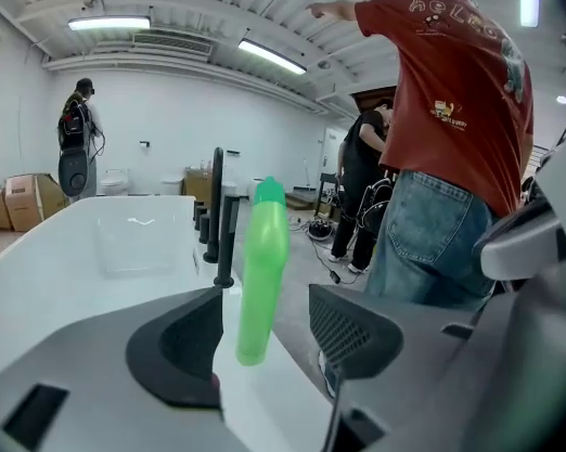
<question>Identify the one closer to the camera: the spot at pixel x=262, y=208 or the spot at pixel x=316, y=169.</question>
<answer>Should be the spot at pixel x=262, y=208.</answer>
<question>Which is the far one, the bottle at x=264, y=270 or the spot at pixel x=203, y=166?</question>
<answer>The spot at pixel x=203, y=166 is the farther one.</answer>
<question>What's the depth of the spot at pixel x=132, y=296 in this frame?</question>
<answer>Roughly 0.584 metres from the viewpoint.</answer>
<question>How far does the camera sit from the spot at pixel x=123, y=205?</question>
<answer>It's 0.660 metres away.</answer>
